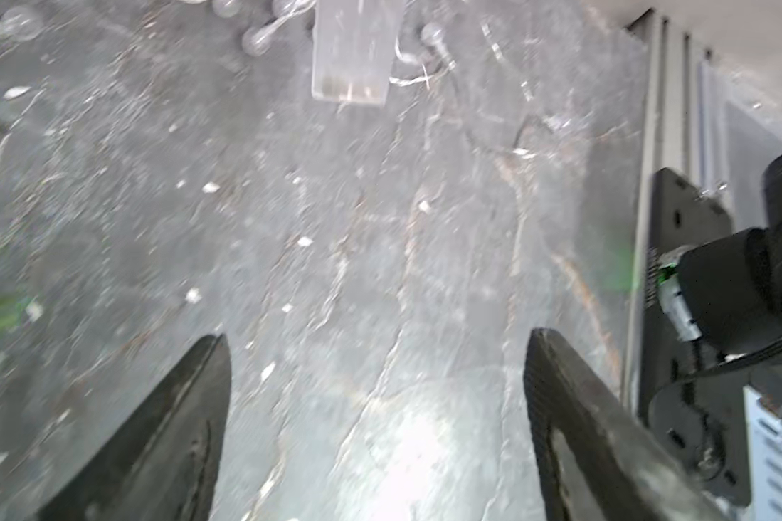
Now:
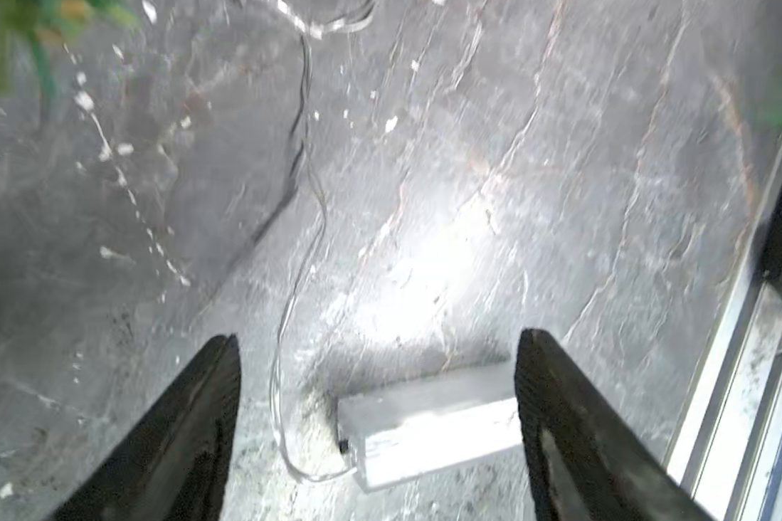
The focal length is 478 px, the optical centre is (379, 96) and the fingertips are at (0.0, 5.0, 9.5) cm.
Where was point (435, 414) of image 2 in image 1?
out of view
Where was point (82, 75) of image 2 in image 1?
out of view
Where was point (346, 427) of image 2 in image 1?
out of view
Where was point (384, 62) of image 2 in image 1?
[258, 312]
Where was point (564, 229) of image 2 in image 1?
[447, 441]
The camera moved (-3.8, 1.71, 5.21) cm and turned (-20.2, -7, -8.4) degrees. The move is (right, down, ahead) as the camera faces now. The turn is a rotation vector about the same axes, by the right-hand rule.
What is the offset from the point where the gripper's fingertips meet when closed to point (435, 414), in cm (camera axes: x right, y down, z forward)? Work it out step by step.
In image 1: out of view, so can't triangulate
Estimated depth ≈ 16.4 cm
Right of the camera ≈ 1.9 cm
Down from the camera ≈ 10.2 cm
From the fingertips = (right, down, depth) - fingertips = (1.9, 10.2, 16.4) - (0.0, 5.0, 9.5) = (1.9, 5.2, 6.9) cm
Would closing now pinch that exact spot? no
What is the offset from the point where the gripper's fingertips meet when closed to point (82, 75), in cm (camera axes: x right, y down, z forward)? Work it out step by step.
In image 1: out of view, so can't triangulate
Estimated depth ≈ 16.5 cm
Right of the camera = (x - centre x) * depth / focal length = (82 - 379) * 16.5 / 478 = -10.3 cm
Down from the camera = (y - centre y) * depth / focal length = (75 - 96) * 16.5 / 478 = -0.7 cm
From the fingertips = (right, down, depth) - fingertips = (-10.3, -0.7, 16.5) - (0.0, 5.0, 9.5) = (-10.3, -5.7, 7.0) cm
Would closing now pinch that exact spot? no
